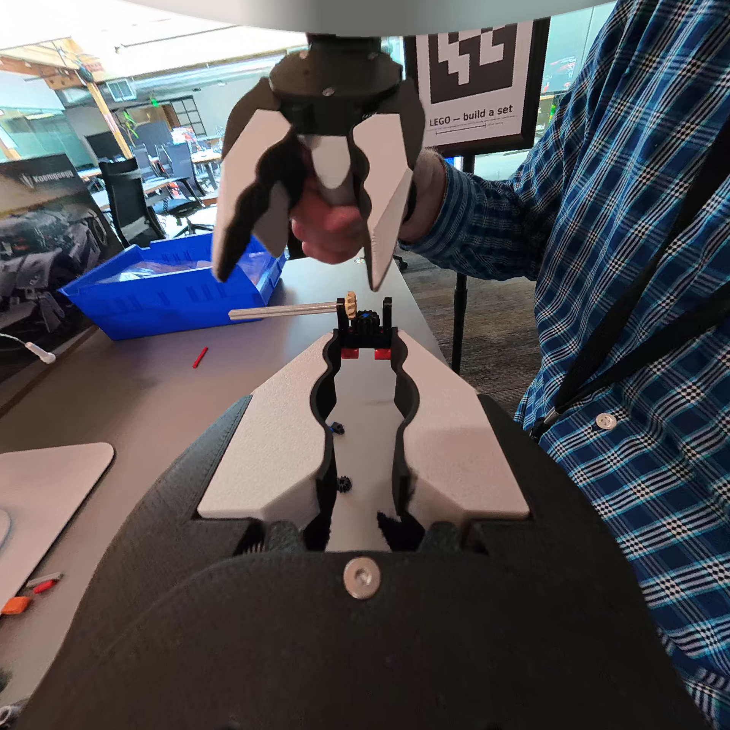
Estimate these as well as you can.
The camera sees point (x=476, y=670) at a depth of 4.0 centimetres.
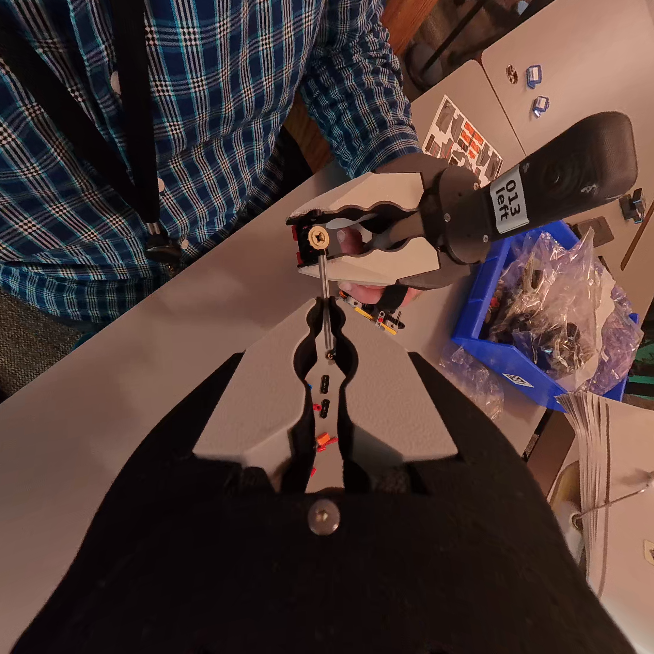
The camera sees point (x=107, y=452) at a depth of 25.3 centimetres.
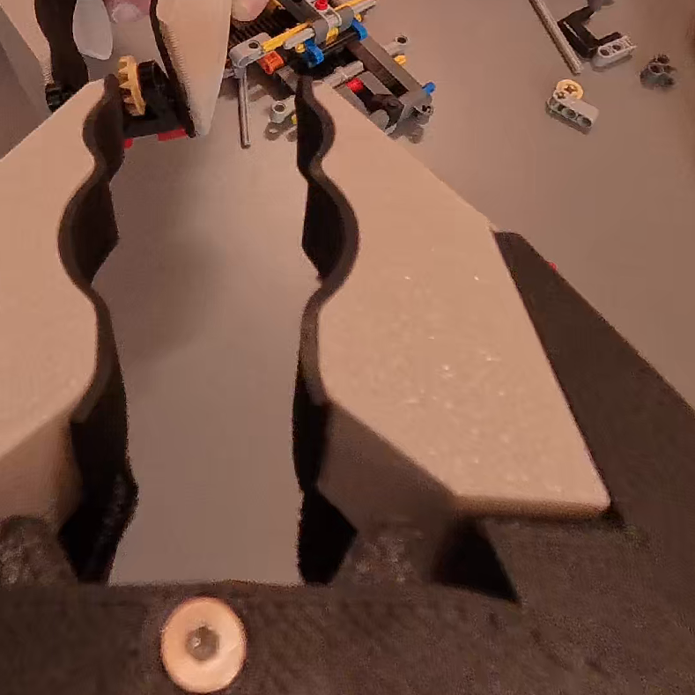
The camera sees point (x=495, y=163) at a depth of 34.6 centimetres.
